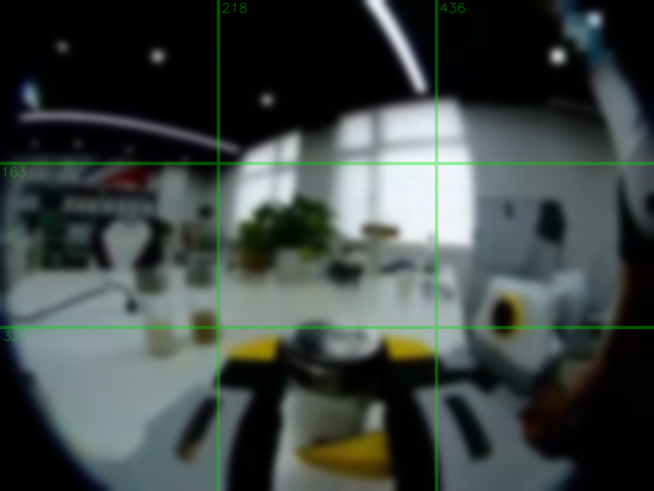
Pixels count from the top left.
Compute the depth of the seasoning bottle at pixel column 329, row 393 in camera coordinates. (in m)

0.08 m

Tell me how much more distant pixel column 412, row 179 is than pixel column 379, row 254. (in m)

1.11 m

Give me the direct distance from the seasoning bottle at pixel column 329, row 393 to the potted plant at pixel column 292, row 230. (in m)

0.80 m

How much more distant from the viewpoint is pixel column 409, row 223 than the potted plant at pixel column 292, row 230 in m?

1.30 m

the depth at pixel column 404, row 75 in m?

1.90 m

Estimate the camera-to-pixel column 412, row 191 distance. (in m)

2.14 m

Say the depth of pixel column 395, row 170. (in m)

2.24 m

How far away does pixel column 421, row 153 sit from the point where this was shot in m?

2.07 m

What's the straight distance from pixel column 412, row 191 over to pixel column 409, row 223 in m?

0.34 m

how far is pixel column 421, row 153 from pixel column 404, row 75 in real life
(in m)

1.07 m

